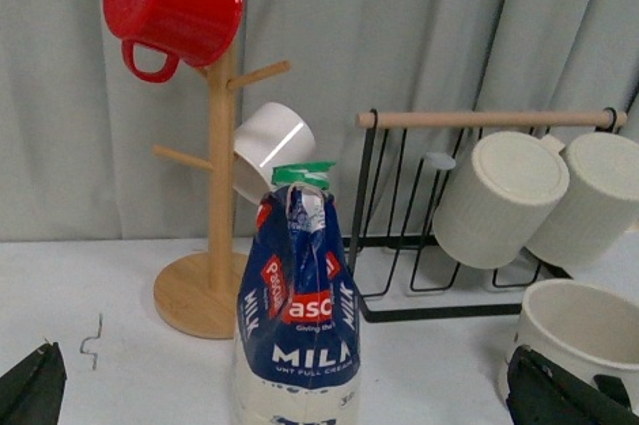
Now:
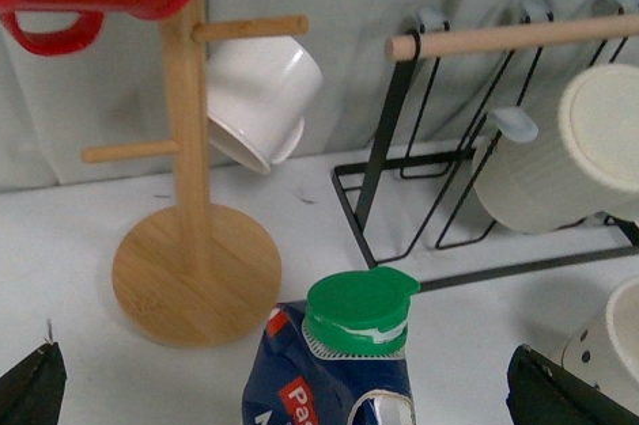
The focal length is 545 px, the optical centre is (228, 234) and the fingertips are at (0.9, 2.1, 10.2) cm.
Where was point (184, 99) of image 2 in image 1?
[219, 129]
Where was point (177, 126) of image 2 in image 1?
[213, 150]
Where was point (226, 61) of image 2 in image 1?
[252, 123]
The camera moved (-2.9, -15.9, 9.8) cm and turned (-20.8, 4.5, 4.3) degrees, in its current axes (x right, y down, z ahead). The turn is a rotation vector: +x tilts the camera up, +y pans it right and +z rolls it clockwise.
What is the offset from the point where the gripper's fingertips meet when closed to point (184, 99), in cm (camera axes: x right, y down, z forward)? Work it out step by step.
Match in image 1: (219, 129)
Lens distortion: small
With the camera's turn undone = (219, 129) rotated by (20.8, -4.5, -4.3) degrees = (153, -101)
Parallax in y = -101 − 99 = -200 px
Pixels from centre = -101 − 234 = -335 px
Depth = (focal length × move down − pixels from centre × move ahead) ÷ parallax = (545 × (-15.9) − (-335) × 9.8) ÷ (-200) = (-8665.5 − (-3283)) ÷ (-200) = -5382.5 ÷ (-200) = 26.9 cm
Right of the camera = (x − centre x) × depth ÷ focal length = (184 − 228) × 26.9 ÷ 545 = -2.2 cm
Down from the camera = (y − centre y) × depth ÷ focal length = (99 − 234) × 26.9 ÷ 545 = -6.7 cm
From the fingertips = (right, down, depth) − fingertips = (-2.2, -6.7, 26.9) − (0.9, 2.1, 10.2) = (-3.1, -8.8, 16.7) cm
Between the fingers? no
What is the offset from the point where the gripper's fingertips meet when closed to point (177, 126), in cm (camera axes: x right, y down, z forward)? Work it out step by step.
Match in image 1: (213, 150)
Lens distortion: small
With the camera's turn undone = (213, 150) rotated by (20.8, -4.5, -4.3) degrees = (149, -73)
Parallax in y = -73 − 126 = -199 px
Pixels from centre = -73 − 234 = -307 px
Depth = (focal length × move down − pixels from centre × move ahead) ÷ parallax = (545 × (-15.9) − (-307) × 9.8) ÷ (-199) = (-8665.5 − (-3008.6)) ÷ (-199) = -5656.9 ÷ (-199) = 28.4 cm
Right of the camera = (x − centre x) × depth ÷ focal length = (177 − 228) × 28.4 ÷ 545 = -2.7 cm
Down from the camera = (y − centre y) × depth ÷ focal length = (126 − 234) × 28.4 ÷ 545 = -5.6 cm
From the fingertips = (right, down, depth) − fingertips = (-2.7, -5.6, 28.4) − (0.9, 2.1, 10.2) = (-3.6, -7.7, 18.2) cm
Between the fingers? no
